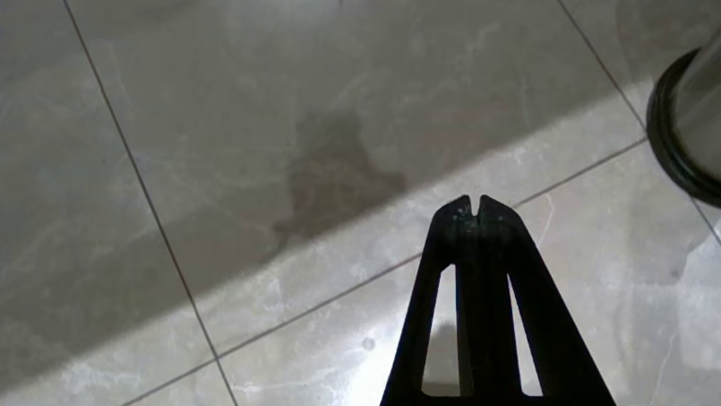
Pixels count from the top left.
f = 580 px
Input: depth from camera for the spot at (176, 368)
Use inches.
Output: 27.3 in.
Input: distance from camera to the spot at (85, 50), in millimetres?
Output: About 848 mm from the camera.
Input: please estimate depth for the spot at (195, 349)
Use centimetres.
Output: About 69.7 cm from the camera.
